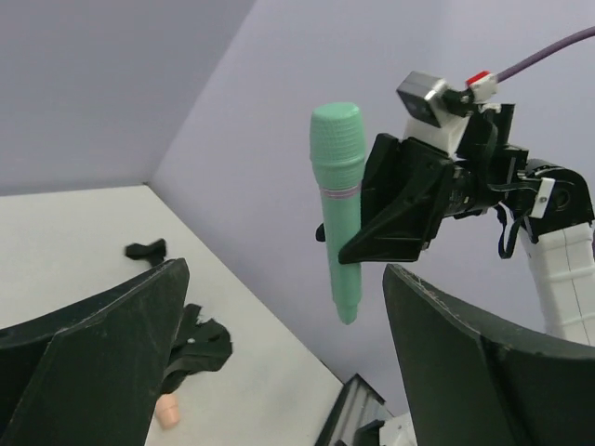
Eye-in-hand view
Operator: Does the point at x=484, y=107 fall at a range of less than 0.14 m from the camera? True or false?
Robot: false
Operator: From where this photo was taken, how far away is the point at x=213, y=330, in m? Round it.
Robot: 0.57 m
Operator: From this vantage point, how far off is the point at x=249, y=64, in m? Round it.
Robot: 0.84 m
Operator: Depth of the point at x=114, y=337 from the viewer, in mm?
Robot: 93 mm
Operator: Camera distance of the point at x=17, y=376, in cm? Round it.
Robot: 6 cm
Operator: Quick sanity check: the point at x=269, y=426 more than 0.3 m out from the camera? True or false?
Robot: true
